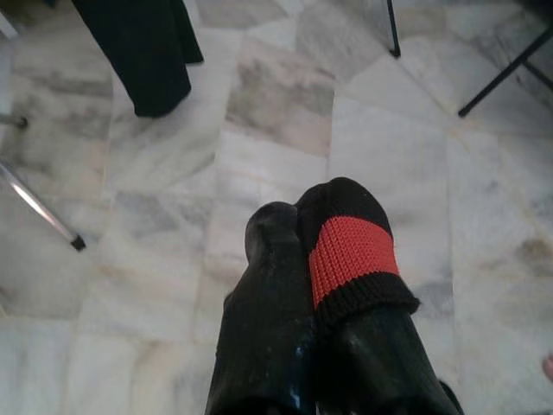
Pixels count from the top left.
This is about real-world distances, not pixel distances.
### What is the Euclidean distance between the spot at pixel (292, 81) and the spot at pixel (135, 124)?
My estimate is 0.466 metres.

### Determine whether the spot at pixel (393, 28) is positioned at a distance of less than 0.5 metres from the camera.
No

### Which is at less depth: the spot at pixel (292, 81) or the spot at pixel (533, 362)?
That's the spot at pixel (533, 362).

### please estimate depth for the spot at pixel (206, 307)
It's roughly 0.789 metres from the lens.

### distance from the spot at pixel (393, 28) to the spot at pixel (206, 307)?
~0.923 metres

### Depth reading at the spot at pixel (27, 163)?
That's 0.903 metres.

